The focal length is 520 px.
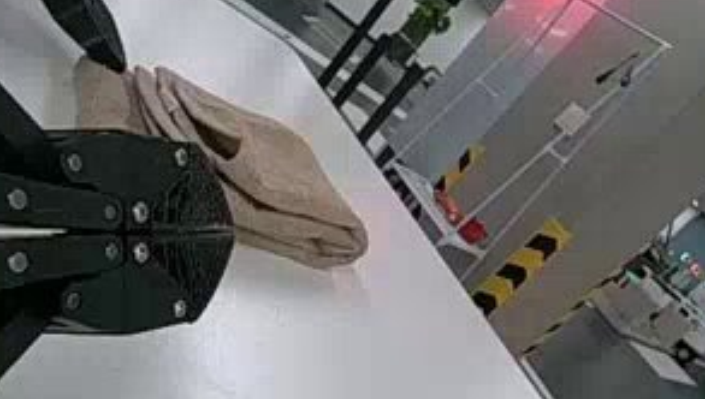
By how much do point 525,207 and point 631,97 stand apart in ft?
2.093

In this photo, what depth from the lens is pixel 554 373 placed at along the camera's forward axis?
3.313 metres

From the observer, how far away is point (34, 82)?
41.4cm

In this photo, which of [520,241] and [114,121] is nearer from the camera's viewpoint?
[114,121]

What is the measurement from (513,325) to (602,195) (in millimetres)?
845

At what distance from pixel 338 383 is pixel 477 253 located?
2.020 meters

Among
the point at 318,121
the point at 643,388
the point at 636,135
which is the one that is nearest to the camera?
the point at 318,121

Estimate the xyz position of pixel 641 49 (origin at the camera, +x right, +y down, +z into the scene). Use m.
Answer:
(1.226, -0.641, 2.128)

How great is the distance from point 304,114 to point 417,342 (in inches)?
16.97

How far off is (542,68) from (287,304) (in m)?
2.445

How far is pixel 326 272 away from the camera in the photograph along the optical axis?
45.2cm

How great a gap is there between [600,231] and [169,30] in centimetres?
214.9

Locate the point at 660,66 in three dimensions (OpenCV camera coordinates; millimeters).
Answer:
(1274, -555, 2062)

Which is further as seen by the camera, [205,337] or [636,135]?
[636,135]

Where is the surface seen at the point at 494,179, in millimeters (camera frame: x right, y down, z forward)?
(691, -98, 2486)

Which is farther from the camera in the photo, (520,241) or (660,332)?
(660,332)

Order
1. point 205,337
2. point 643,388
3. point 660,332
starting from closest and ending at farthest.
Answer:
point 205,337 < point 643,388 < point 660,332

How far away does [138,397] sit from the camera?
0.814ft

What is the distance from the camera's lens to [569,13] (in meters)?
2.551

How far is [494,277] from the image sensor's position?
90.82 inches

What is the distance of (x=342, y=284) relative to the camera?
1.485 ft

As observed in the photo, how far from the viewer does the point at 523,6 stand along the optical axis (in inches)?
107.94

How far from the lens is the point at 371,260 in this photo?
52.9 cm
